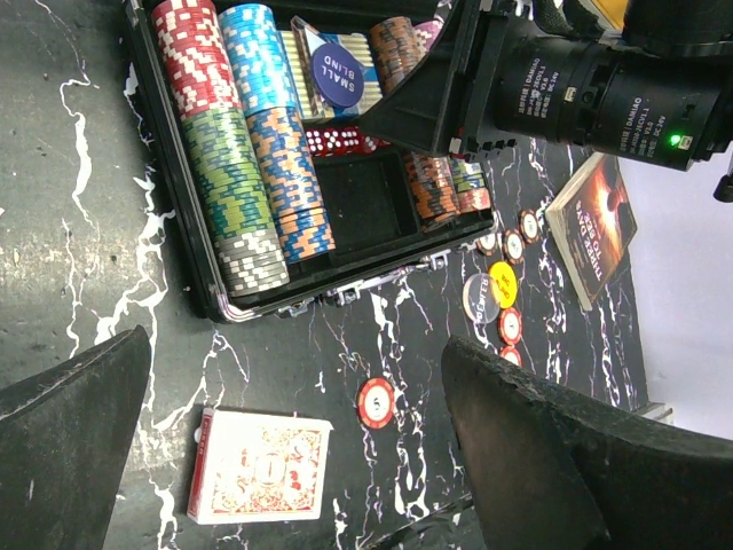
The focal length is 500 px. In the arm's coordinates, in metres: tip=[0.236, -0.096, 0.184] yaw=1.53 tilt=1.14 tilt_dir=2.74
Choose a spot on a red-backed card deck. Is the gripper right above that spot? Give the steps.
Red-backed card deck: pixel (262, 452)
Where the gripper would land: (115, 343)
Error right in the picture ≈ 0.090 m
Error up in the picture ≈ -0.068 m
Picture right, in the arm's axes = (cos(yaw), sin(yaw)) = (cos(1.53), sin(1.53)) = (0.041, 0.999)
Picture up, in the arm's axes = (-sin(yaw), cos(yaw)) = (-0.999, 0.041)
Move = error right × picture right + error up × picture up = 0.090 × (0.041, 0.999) + (-0.068) × (-0.999, 0.041) = (0.072, 0.087) m
Goal = tip + move = (0.236, -0.096) + (0.072, 0.087) = (0.308, -0.009) m
Distance to move = √(0.072² + 0.087²) = 0.113 m
Lined up (within 0.02 m)? 0.113 ≥ 0.02, so no
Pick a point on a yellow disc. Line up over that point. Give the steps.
Yellow disc: pixel (502, 272)
Where the gripper would land: (115, 343)
Error right in the picture ≈ 0.392 m
Error up in the picture ≈ 0.077 m
Picture right, in the arm's axes = (cos(yaw), sin(yaw)) = (cos(1.53), sin(1.53)) = (0.041, 0.999)
Picture up, in the arm's axes = (-sin(yaw), cos(yaw)) = (-0.999, 0.041)
Move = error right × picture right + error up × picture up = 0.392 × (0.041, 0.999) + 0.077 × (-0.999, 0.041) = (-0.061, 0.395) m
Goal = tip + move = (0.236, -0.096) + (-0.061, 0.395) = (0.175, 0.299) m
Distance to move = √((-0.061)² + 0.395²) = 0.400 m
Lined up to begin with (within 0.02 m)? 0.400 ≥ 0.02, so no
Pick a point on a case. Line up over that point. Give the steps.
Case: pixel (384, 246)
Where the gripper would land: (115, 343)
Error right in the picture ≈ 0.191 m
Error up in the picture ≈ 0.075 m
Picture right, in the arm's axes = (cos(yaw), sin(yaw)) = (cos(1.53), sin(1.53)) = (0.041, 0.999)
Picture up, in the arm's axes = (-sin(yaw), cos(yaw)) = (-0.999, 0.041)
Move = error right × picture right + error up × picture up = 0.191 × (0.041, 0.999) + 0.075 × (-0.999, 0.041) = (-0.067, 0.194) m
Goal = tip + move = (0.236, -0.096) + (-0.067, 0.194) = (0.169, 0.098) m
Distance to move = √((-0.067)² + 0.194²) = 0.205 m
Lined up to begin with (within 0.02 m)? 0.205 ≥ 0.02, so no
